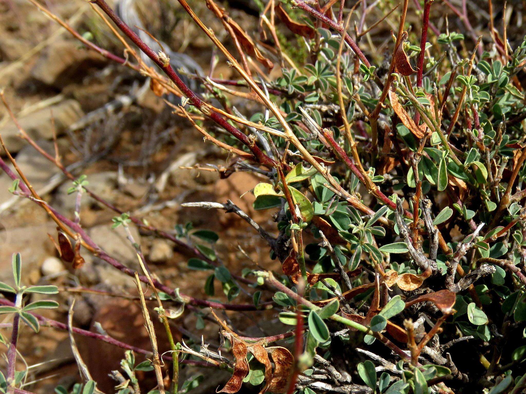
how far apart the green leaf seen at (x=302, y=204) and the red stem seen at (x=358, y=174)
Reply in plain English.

It's about 0.025 metres.

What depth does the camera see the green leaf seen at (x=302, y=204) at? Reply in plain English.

0.241 metres or so.

